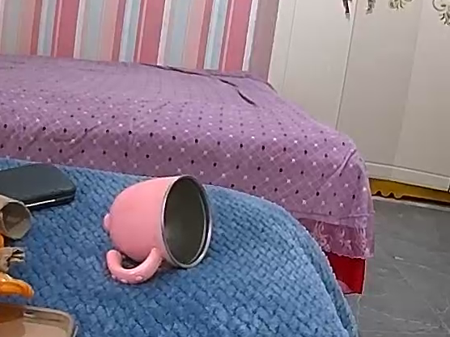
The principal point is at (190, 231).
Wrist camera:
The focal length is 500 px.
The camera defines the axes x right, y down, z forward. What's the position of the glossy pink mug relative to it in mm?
(-26, 12, 390)

